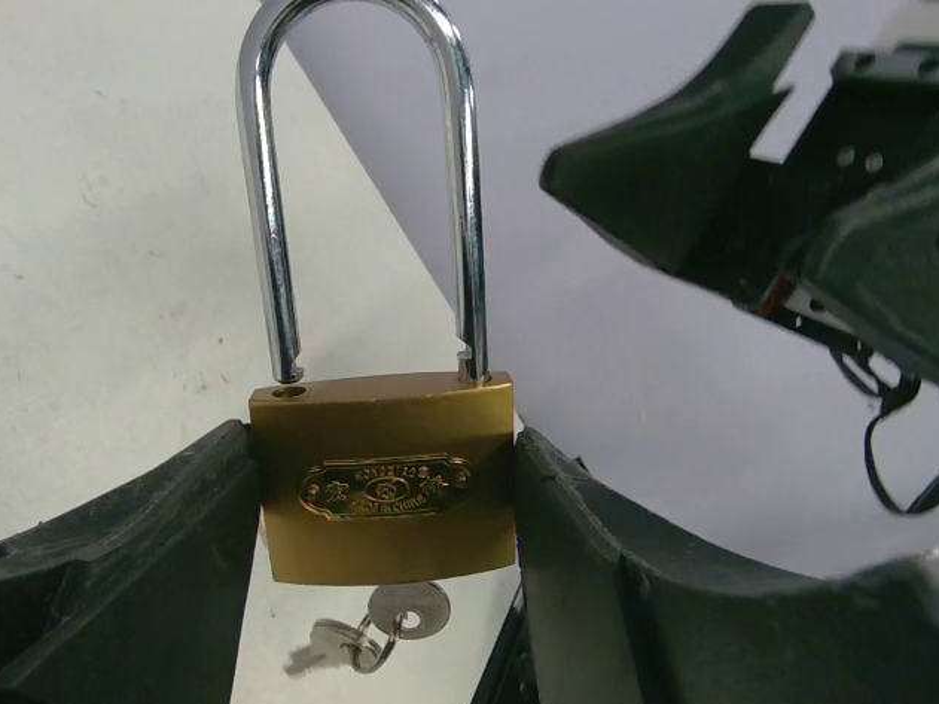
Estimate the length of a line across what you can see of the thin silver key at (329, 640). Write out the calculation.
Actual size ~ 2.8 cm
Edge pixels: (327, 620), (333, 667)
Size in the image = sqrt((333 - 327)**2 + (667 - 620)**2) = 47 px
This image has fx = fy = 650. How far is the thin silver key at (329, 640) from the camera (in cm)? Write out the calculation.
Depth = focal length * actual size / size in the image = 650 * 2.8 / 47 = 38.7 cm
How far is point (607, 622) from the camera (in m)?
0.07
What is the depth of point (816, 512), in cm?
69.6
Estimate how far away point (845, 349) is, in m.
0.20
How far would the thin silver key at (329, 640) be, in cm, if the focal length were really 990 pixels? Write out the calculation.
Depth = focal length * actual size / size in the image = 990 * 2.8 / 47 = 59.0 cm
